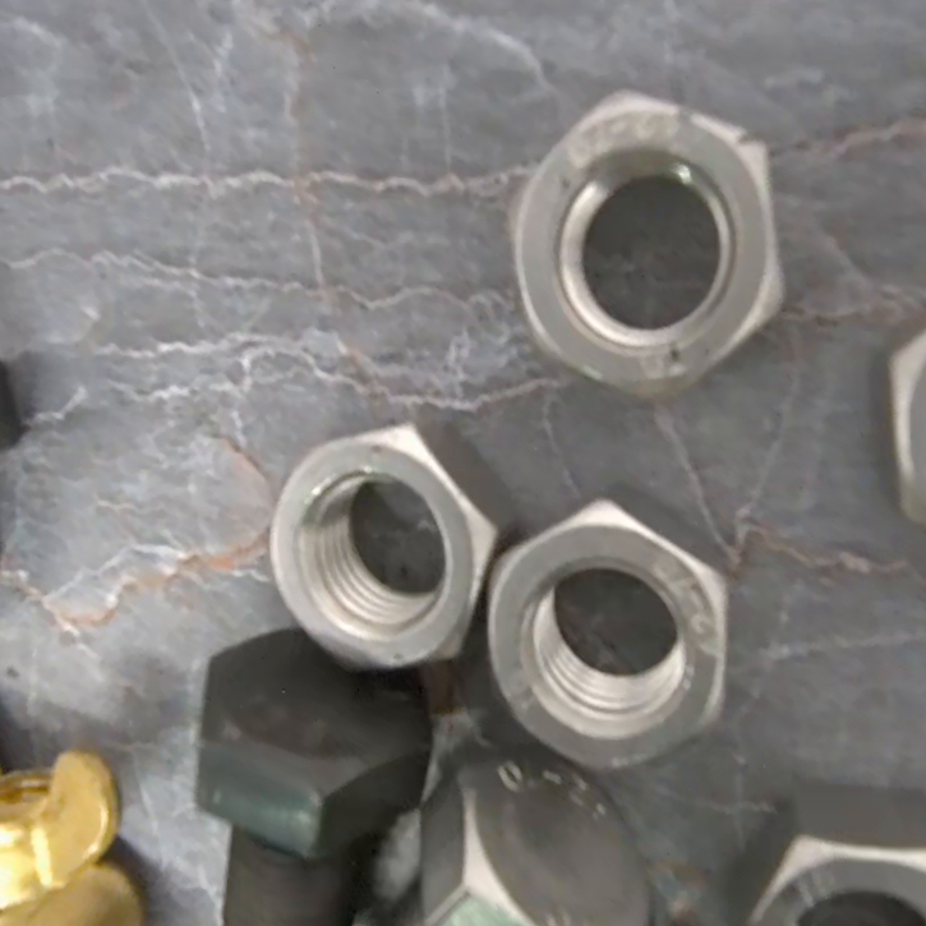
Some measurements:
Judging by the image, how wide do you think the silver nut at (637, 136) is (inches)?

1in or so.

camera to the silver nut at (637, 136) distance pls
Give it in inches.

The depth is 3in.

